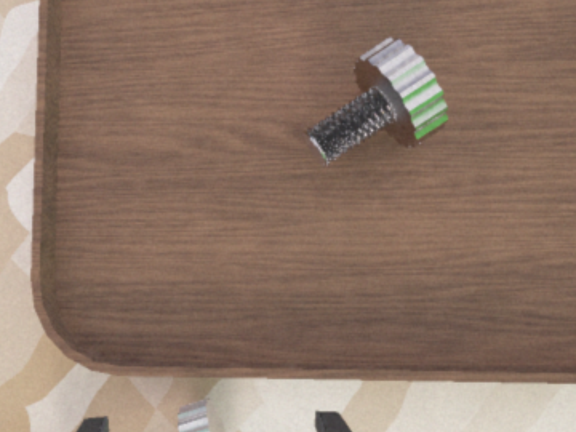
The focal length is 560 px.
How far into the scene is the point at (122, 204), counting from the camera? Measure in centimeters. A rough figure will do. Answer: 28
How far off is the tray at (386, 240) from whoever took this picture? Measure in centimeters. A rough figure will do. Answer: 28
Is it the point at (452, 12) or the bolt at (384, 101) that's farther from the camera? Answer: point at (452, 12)
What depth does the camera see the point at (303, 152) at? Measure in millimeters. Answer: 285
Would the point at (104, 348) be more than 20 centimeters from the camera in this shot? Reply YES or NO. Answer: YES
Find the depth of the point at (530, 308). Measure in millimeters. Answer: 276
